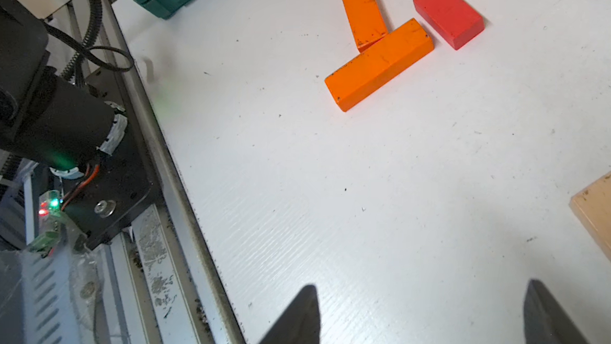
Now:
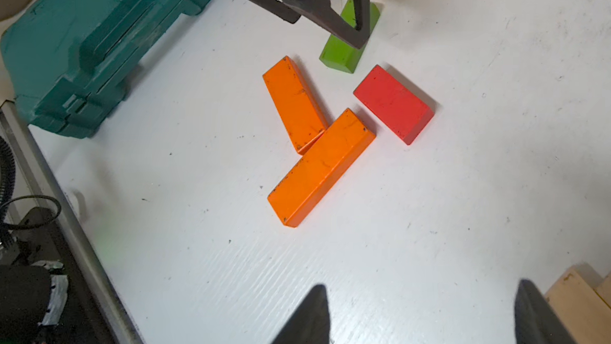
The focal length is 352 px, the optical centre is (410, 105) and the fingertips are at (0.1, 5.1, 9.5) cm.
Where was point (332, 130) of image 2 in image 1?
[394, 34]
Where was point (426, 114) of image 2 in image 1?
[477, 24]
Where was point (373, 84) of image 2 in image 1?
out of view
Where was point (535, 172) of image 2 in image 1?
[586, 96]
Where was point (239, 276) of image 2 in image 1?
[284, 144]
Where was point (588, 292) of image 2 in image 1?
out of view
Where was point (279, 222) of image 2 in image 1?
[332, 101]
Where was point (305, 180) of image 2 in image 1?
[363, 69]
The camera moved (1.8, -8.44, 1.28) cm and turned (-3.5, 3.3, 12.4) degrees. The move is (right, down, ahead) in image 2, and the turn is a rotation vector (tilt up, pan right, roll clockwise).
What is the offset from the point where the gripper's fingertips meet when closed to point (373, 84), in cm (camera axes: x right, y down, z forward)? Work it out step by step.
Match in image 1: out of view, so can't triangulate
Depth by eye ≈ 27.4 cm
Right of the camera = (x − centre x) × depth ÷ focal length = (373 − 410) × 27.4 ÷ 352 = -2.9 cm
Down from the camera = (y − centre y) × depth ÷ focal length = (84 − 105) × 27.4 ÷ 352 = -1.6 cm
Offset = (right, down, depth) − fingertips = (-2.9, -1.6, 27.4) − (0.1, 5.1, 9.5) = (-3.0, -6.7, 17.9) cm
Between the fingers? no
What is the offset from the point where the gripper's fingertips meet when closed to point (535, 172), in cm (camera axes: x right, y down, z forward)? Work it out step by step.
Match in image 1: (586, 96)
Lens distortion: small
Corrected for the turn = (586, 96) rotated by (3.5, -3.3, -12.4) degrees = (554, 40)
Shift in y = 40 − 172 = -132 px
Pixels from centre = 40 − 105 = -65 px
Depth = (focal length × move down − pixels from centre × move ahead) ÷ shift = (352 × (-8.44) − (-65) × 1.28) ÷ (-132) = (-2970.88 − (-83.2)) ÷ (-132) = -2887.68 ÷ (-132) = 21.9 cm
Right of the camera ≈ 7.7 cm
Down from the camera ≈ 3.9 cm
Offset = (right, down, depth) − fingertips = (7.7, 3.9, 21.9) − (0.1, 5.1, 9.5) = (7.6, -1.2, 12.4) cm
Between the fingers? no
